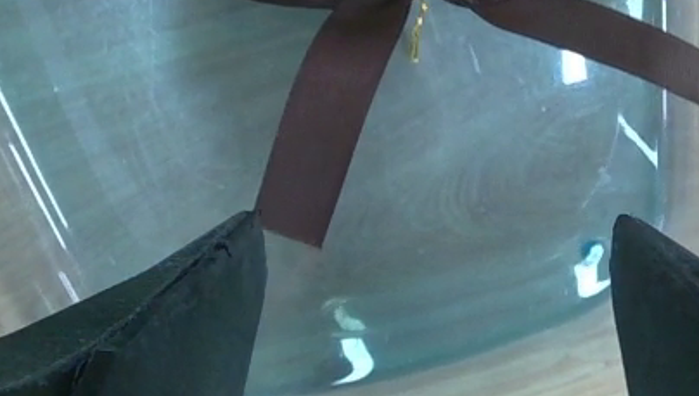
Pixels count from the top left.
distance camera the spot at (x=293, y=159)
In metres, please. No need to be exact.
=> About 0.17 m
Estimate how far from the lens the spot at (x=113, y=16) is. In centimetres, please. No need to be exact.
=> About 20 cm
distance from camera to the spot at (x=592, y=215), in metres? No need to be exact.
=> About 0.24 m
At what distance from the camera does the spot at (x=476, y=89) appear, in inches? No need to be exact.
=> About 9 in
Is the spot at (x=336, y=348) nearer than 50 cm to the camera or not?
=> Yes
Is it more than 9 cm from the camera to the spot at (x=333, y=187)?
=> Yes
